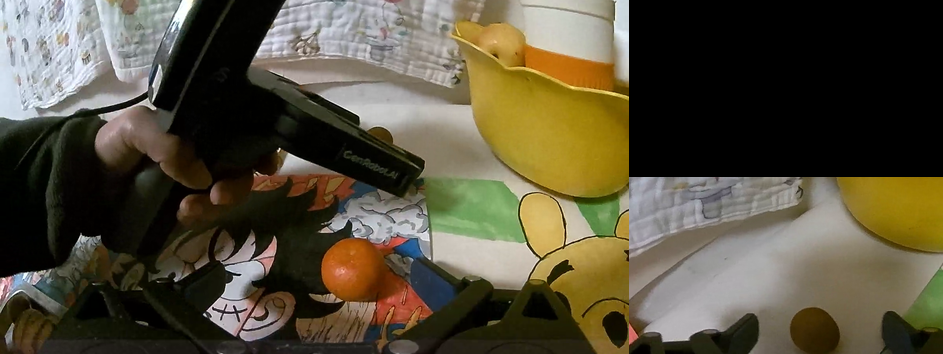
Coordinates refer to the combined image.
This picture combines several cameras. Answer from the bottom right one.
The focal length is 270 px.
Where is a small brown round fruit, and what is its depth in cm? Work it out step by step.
Location: (814, 330)
Opposite edges: (798, 348), (831, 316)
Size in the image = √((831 − 798)² + (348 − 316)²) = 46 px
Physical size ≈ 2.7 cm
Depth = focal length × physical size ÷ size in the image = 270 × 2.7 ÷ 46 = 15.8 cm
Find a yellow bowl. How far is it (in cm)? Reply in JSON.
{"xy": [933, 204], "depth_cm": 15.9}
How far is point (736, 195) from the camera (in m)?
0.18
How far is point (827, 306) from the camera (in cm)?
18.4
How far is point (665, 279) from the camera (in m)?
0.18
